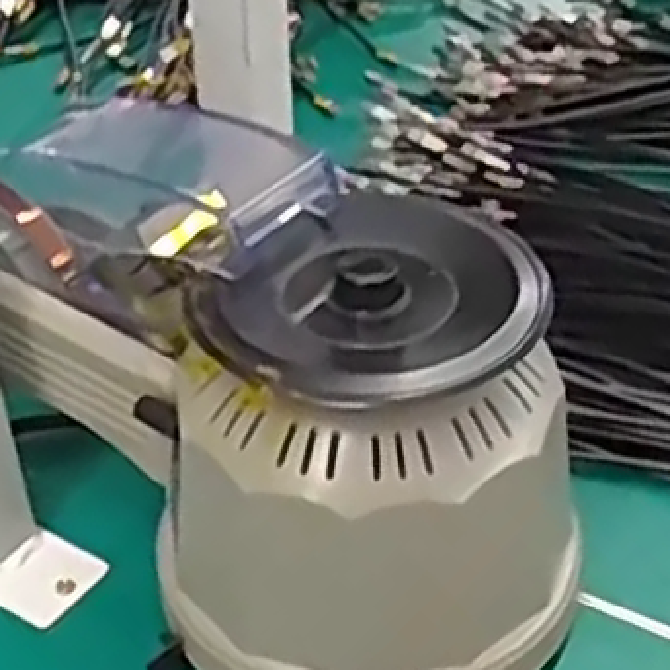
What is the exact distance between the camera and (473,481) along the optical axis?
0.386 meters

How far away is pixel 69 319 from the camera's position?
0.476m

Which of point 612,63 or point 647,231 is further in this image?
point 612,63

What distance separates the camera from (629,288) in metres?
0.596

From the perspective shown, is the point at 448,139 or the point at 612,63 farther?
the point at 612,63

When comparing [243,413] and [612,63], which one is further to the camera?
[612,63]

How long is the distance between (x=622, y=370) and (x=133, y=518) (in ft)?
0.761

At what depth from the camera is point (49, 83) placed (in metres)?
0.879

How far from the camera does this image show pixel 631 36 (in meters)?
0.875

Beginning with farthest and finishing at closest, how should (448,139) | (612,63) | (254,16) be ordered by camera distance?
(612,63), (448,139), (254,16)

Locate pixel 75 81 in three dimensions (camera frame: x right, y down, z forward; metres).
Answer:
(-0.175, -0.171, 0.871)

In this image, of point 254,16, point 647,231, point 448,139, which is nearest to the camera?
point 254,16

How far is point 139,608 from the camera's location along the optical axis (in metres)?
0.480

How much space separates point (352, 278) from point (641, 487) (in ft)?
0.651

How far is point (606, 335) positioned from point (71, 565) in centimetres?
26.7

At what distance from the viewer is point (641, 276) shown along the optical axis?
59.7 cm

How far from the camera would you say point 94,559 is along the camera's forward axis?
0.506 metres

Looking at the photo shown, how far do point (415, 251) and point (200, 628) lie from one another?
15.5 cm

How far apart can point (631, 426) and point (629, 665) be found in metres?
0.128

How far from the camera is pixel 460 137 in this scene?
74.1cm

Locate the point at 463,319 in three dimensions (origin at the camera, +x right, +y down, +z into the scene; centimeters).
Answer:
(4.2, -0.5, 39.8)

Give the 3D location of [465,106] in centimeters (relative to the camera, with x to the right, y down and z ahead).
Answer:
(8.6, -14.8, 81.4)

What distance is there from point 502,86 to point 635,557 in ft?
1.236
